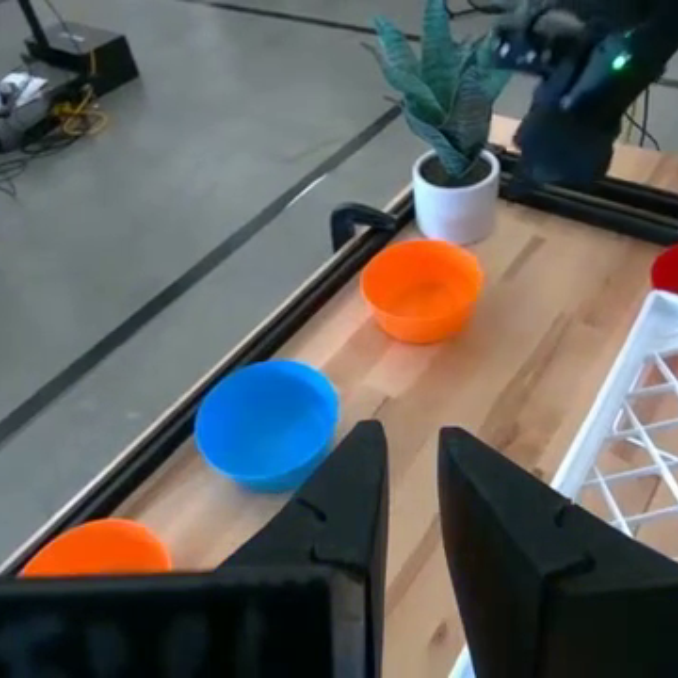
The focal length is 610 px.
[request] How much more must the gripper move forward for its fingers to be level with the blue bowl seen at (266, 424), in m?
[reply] That'd be 0.392 m.
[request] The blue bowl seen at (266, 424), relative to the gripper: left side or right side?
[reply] Looks like left.
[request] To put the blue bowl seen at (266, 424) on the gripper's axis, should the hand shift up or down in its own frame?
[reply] Go down.
